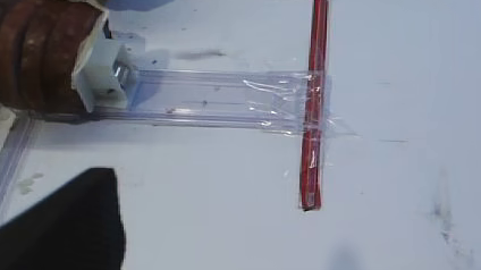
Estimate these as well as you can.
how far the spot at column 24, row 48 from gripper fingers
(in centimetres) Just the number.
22.5
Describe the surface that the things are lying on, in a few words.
A flat white surface with some marks
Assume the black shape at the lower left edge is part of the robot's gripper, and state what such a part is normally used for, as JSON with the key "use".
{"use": "gripping and holding objects"}
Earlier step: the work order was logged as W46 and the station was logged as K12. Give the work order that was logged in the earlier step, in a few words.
W46
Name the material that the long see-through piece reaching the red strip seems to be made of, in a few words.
Clear plastic
